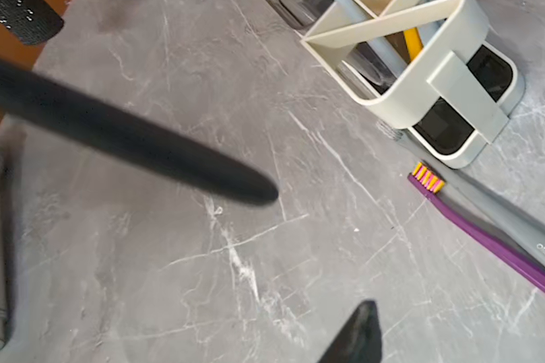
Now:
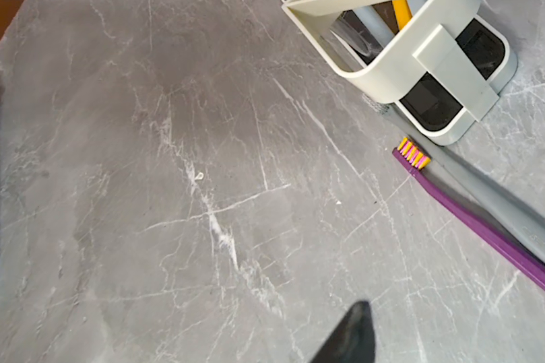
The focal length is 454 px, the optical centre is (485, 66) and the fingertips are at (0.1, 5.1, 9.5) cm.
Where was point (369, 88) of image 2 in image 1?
[385, 115]
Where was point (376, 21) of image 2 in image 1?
[389, 51]
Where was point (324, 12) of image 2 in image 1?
[340, 44]
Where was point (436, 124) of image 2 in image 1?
[449, 148]
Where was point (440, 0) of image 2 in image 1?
[450, 28]
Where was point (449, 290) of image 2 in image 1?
[469, 312]
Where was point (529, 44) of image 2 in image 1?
[536, 66]
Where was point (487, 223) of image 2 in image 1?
[503, 243]
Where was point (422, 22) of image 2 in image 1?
[434, 50]
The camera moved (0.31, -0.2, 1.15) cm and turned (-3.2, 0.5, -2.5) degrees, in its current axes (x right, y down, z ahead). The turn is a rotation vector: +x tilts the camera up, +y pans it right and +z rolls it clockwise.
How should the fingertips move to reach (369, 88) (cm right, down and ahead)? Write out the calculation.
In image 1: (385, 115)
Lens distortion: small
Corrected for the turn = (385, 115) rotated by (3.2, -0.5, 2.5) degrees = (380, 85)
Shift in x = 380 - 369 = 11 px
Pixels from centre = 380 - 485 = -105 px
Depth = (focal length × move right - pixels from centre × move ahead) / shift = (454 × 0.31 - (-105) × 1.15) / 11 = (140.74 - (-120.75)) / 11 = 261.49 / 11 = 23.8 cm
Right of the camera = (x - centre x) × depth / focal length = (369 - 485) × 23.8 / 454 = -6.1 cm
Down from the camera = (y - centre y) × depth / focal length = (88 - 66) × 23.8 / 454 = 1.2 cm
Offset = (right, down, depth) - fingertips = (-6.1, 1.2, 23.8) - (0.1, 5.1, 9.5) = (-6.2, -3.9, 14.3) cm
If I closed now, would that point be between the fingertips? no
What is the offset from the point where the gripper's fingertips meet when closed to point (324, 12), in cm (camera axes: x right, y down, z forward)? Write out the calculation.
In image 1: (340, 44)
Lens distortion: small
Corrected for the turn = (340, 44) rotated by (3.2, -0.5, 2.5) degrees = (337, 12)
Shift in x = 337 - 324 = 13 px
Pixels from centre = 337 - 485 = -148 px
Depth = (focal length × move right - pixels from centre × move ahead) / shift = (454 × 0.31 - (-148) × 1.15) / 13 = (140.74 - (-170.2)) / 13 = 310.94 / 13 = 23.9 cm
Right of the camera = (x - centre x) × depth / focal length = (324 - 485) × 23.9 / 454 = -8.5 cm
Down from the camera = (y - centre y) × depth / focal length = (12 - 66) × 23.9 / 454 = -2.8 cm
Offset = (right, down, depth) - fingertips = (-8.5, -2.8, 23.9) - (0.1, 5.1, 9.5) = (-8.6, -7.9, 14.4) cm
If I closed now, would that point be between the fingertips? no
